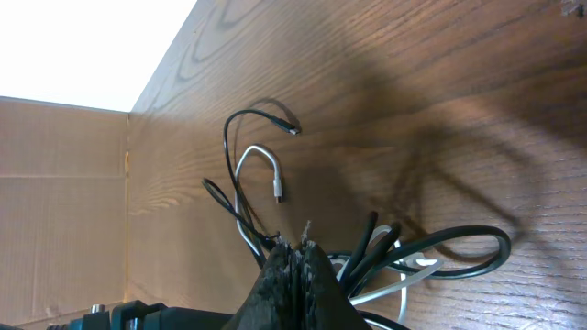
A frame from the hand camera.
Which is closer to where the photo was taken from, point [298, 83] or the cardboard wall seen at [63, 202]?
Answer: point [298, 83]
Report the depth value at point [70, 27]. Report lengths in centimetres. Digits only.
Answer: 58.6
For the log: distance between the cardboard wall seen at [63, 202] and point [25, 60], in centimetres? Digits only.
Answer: 39.5
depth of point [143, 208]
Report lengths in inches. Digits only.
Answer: 30.4
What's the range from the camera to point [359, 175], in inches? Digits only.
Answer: 8.9
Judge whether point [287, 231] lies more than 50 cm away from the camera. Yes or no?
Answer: No.
